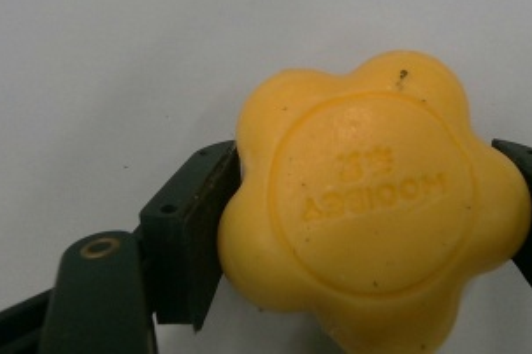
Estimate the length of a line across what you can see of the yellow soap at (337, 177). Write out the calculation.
Real size ≈ 5.5 cm
Opposite edges: (237, 127), (503, 262)
Size in the image = √((503 − 237)² + (262 − 127)²) = 298 px
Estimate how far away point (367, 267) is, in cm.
6.2
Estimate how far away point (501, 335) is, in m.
0.10
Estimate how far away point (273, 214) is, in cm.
6.3
